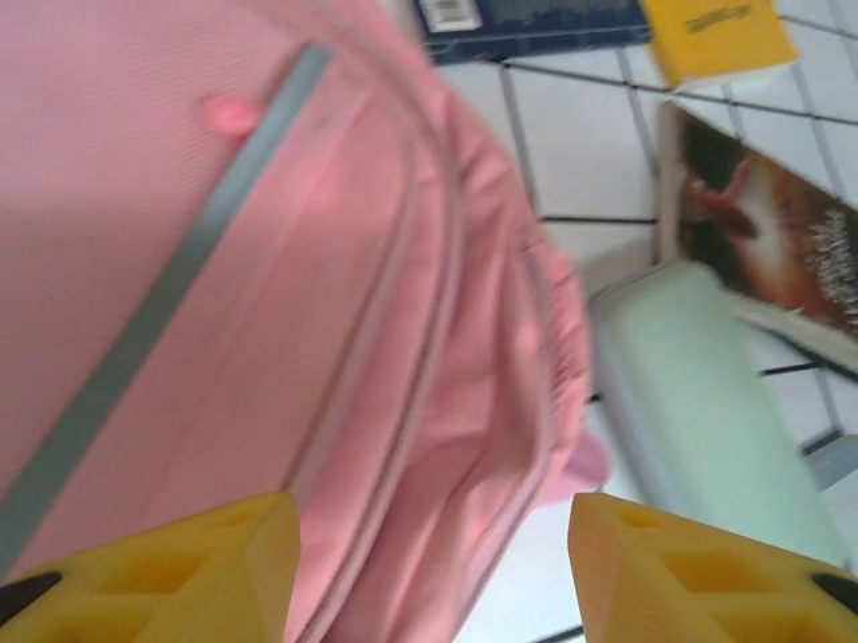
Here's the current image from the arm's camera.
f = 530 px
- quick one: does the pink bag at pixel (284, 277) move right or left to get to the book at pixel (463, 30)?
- Right
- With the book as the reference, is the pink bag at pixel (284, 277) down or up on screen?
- Down
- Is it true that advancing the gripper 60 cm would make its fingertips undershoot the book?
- Nope
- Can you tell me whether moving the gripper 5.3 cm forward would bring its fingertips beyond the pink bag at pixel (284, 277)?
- Nope
